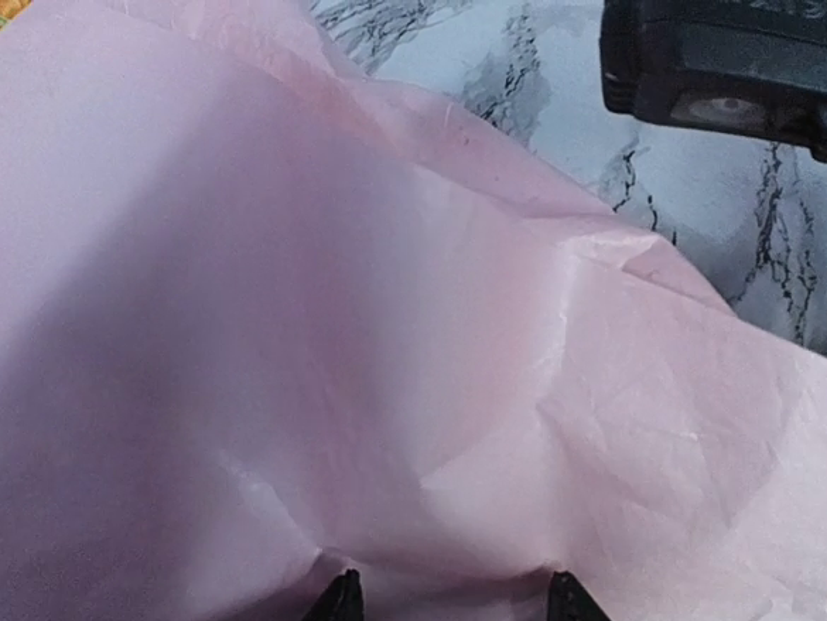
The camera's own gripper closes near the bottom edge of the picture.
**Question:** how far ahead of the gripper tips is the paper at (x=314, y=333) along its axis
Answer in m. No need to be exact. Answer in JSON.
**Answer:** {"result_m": 0.04}

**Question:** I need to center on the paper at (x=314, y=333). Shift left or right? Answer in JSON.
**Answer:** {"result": "left"}

